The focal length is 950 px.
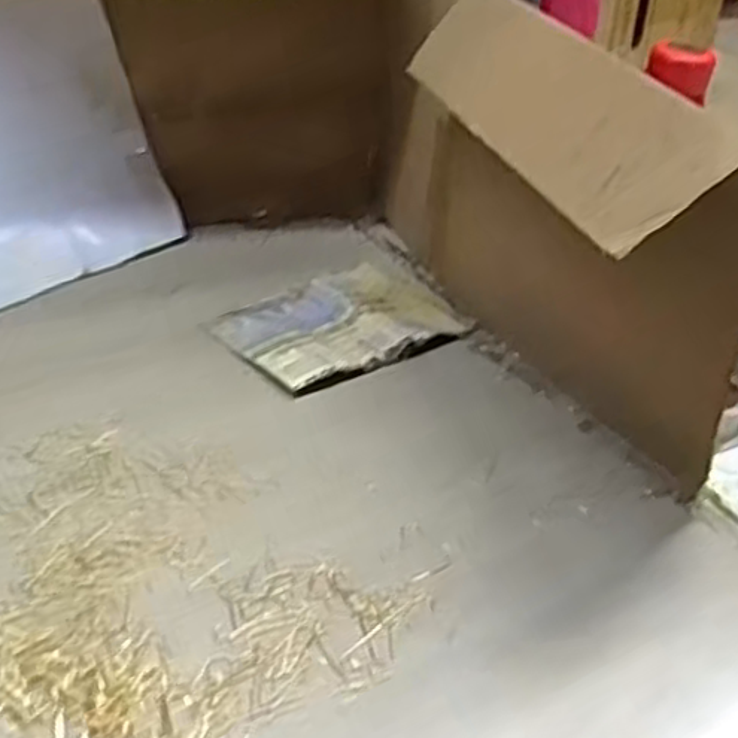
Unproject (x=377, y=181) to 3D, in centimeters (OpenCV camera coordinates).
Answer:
(1.0, -19.3, 100.1)

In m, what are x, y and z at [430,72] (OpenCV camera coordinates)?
(0.048, -0.231, 0.762)

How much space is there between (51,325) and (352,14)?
0.392 meters

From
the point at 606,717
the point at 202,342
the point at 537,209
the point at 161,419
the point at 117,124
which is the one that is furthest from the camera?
the point at 117,124

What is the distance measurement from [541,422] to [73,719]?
1.340ft

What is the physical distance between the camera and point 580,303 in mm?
653

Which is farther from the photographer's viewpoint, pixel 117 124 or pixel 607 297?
pixel 117 124

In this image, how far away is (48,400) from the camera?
2.339ft

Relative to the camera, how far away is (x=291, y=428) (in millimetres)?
691

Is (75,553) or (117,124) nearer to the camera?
(75,553)

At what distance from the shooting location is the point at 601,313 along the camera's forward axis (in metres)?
0.633

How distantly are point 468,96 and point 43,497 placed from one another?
410 millimetres

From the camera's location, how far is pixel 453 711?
494 millimetres

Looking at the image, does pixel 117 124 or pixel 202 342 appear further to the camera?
pixel 117 124

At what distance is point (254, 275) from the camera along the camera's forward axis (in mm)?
898

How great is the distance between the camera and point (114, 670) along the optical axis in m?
0.497

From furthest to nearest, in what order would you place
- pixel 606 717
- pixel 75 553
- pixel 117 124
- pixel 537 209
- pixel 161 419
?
pixel 117 124 > pixel 161 419 > pixel 537 209 > pixel 75 553 > pixel 606 717

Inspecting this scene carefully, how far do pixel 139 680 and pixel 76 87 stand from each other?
60.9cm

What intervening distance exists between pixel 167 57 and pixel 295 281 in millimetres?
249

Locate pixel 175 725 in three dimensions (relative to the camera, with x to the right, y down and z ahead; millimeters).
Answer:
(-98, 179, 472)

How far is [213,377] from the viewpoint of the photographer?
29.30 inches

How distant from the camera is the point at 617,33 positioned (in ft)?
3.984

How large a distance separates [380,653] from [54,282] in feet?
1.641
